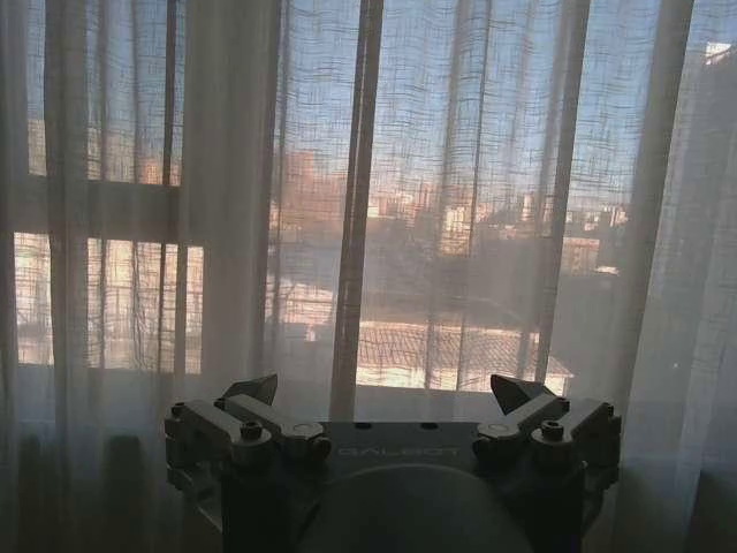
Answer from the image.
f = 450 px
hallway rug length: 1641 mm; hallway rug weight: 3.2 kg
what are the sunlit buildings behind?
the buildings are outside, behind the sheer curtains and the window.

Work out how far the curtains seen at (x=461, y=173) is from the camera's viewpoint. I need it in feet.
The depth is 10.4 feet.

If you measured from the camera, would the point at (x=640, y=371) or the point at (x=28, y=177) be closer?
The point at (x=28, y=177) is closest.

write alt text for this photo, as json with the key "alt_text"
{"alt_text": "an open robot gripper in front of sheer curtains, with sunlit city buildings and blue sky outside the window"}

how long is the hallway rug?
the hallway rug is 1641 mm long.

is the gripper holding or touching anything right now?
no, its jaws are open and there's nothing between them.

Less than 20 feet between the lens and the point at (x=318, y=107)? (Y/N)
Y.

Quick check: how far is the curtains seen at (x=461, y=173) from the point at (x=202, y=119) (feet)?
I get 6.2 feet.

